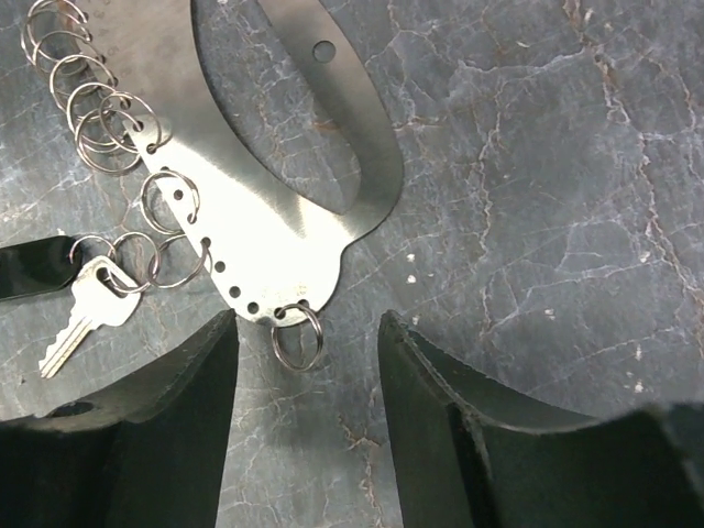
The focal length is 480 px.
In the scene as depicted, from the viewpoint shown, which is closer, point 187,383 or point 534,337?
point 187,383

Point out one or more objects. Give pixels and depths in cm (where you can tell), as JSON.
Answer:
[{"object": "black-tagged key", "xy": [85, 314], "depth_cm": 17.0}, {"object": "end split ring", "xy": [297, 336]}]

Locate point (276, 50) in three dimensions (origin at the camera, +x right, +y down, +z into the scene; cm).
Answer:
(-2.7, -7.6, 16.8)

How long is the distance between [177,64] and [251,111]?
0.110 feet

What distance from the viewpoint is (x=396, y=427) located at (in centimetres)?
11.2

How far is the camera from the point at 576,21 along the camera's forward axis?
0.160 meters

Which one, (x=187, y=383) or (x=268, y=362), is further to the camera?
(x=268, y=362)

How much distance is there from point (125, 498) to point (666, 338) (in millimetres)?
159

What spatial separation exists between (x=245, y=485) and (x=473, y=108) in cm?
15.2

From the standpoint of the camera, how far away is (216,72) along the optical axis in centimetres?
17.0

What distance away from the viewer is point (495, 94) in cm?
16.1

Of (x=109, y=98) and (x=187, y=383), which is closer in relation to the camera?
(x=187, y=383)

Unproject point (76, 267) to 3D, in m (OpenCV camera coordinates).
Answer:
(-0.103, 0.001, 0.168)

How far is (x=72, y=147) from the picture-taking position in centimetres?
17.4

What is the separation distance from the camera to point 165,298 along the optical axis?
0.169 m

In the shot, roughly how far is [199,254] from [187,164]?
0.033 m

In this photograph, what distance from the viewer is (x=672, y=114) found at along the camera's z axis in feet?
0.514

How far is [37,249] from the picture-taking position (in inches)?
6.66
